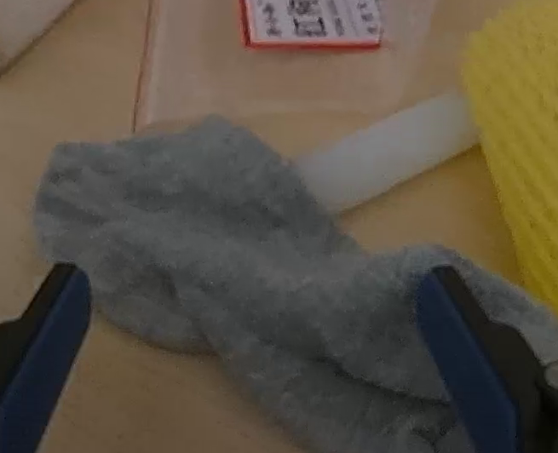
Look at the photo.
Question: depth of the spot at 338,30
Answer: 0.204 metres

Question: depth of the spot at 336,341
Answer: 0.126 metres

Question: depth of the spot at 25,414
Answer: 0.076 metres

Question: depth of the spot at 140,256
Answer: 0.147 metres

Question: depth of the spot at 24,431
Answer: 0.075 metres

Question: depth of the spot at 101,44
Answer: 0.213 metres

